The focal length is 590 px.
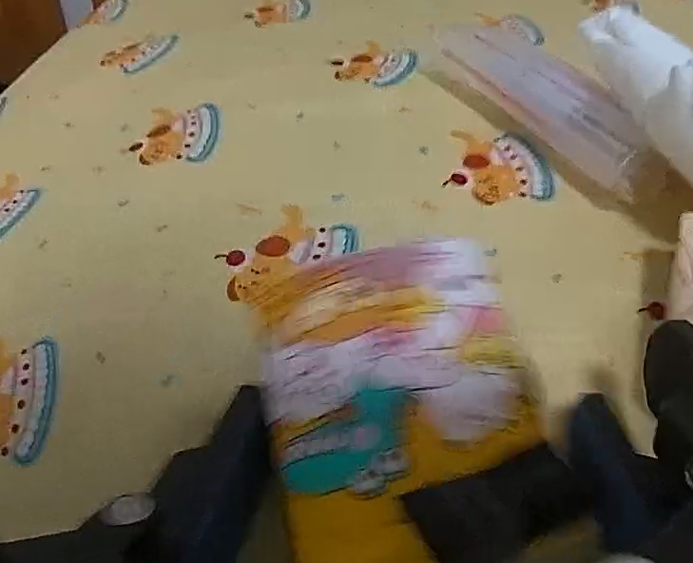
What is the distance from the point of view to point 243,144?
20.1 centimetres

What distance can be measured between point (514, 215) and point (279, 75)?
12.0 cm

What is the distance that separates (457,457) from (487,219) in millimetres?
93

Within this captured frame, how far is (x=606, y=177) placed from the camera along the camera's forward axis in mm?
163

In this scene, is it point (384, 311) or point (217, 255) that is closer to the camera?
point (384, 311)

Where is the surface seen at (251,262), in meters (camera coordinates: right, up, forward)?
(-0.027, 0.005, 0.163)

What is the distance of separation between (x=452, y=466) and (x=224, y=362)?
0.07 m

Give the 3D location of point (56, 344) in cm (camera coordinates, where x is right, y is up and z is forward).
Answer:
(-7.9, -1.8, 14.5)

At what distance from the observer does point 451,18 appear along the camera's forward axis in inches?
10.62

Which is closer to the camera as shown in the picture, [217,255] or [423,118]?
[217,255]

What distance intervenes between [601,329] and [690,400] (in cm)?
6.4

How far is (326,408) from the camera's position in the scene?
4.07 inches

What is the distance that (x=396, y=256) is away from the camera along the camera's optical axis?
12.4 cm

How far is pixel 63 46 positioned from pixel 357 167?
20.3cm

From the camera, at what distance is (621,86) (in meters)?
0.15

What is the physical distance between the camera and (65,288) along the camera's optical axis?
159 millimetres

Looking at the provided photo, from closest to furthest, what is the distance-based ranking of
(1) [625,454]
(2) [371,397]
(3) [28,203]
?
(1) [625,454] < (2) [371,397] < (3) [28,203]

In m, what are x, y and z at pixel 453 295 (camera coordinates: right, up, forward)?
(0.021, -0.003, 0.116)

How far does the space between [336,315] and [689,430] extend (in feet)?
0.23

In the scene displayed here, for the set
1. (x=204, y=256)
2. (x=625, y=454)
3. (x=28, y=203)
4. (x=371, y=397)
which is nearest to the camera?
(x=625, y=454)

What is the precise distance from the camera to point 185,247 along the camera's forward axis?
16.8cm

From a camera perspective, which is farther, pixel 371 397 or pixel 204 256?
pixel 204 256

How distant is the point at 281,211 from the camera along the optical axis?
177mm
